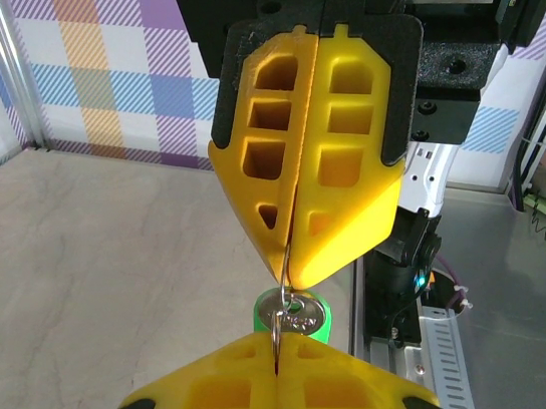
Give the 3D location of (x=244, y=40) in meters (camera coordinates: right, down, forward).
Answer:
(-0.008, -0.046, 0.111)

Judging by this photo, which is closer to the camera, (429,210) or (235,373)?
(235,373)

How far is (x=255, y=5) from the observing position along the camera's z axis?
4.91 inches

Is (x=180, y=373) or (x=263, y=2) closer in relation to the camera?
(x=180, y=373)

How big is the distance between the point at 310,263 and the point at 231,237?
0.56m

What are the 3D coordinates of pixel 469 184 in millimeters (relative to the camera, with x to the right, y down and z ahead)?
(397, -40, 794)

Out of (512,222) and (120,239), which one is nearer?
(120,239)

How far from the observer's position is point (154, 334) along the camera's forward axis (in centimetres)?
48.8

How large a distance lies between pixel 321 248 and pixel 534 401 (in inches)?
19.21

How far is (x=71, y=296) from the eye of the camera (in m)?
0.53

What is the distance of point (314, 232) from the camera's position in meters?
0.10

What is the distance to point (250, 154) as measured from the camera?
0.346 feet

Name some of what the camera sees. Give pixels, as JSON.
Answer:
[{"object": "thin wire keyring", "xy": [285, 257]}, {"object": "green cap", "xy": [314, 312]}]

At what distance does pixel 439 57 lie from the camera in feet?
0.42

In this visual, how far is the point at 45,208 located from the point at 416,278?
2.025ft

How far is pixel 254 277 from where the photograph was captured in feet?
1.88

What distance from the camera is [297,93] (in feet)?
0.33

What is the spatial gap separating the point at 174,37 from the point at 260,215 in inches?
29.19
